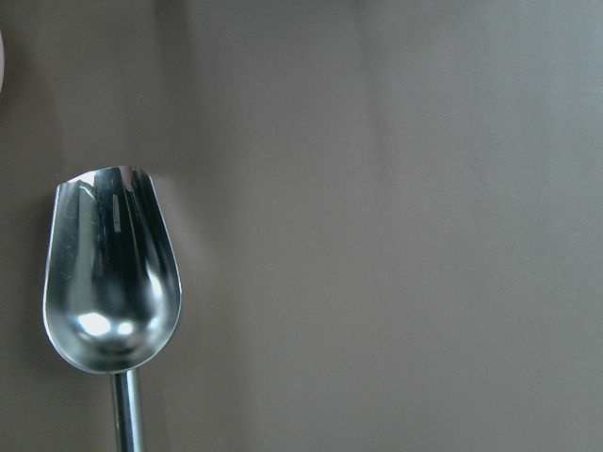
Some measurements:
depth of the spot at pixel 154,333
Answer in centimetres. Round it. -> around 31 centimetres
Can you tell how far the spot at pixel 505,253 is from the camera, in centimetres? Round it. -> around 34 centimetres
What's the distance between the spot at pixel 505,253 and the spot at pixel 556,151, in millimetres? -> around 87 millimetres
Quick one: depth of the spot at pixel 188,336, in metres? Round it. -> around 0.34 metres
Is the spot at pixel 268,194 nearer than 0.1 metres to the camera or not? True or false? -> false
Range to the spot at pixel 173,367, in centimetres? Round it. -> around 34 centimetres
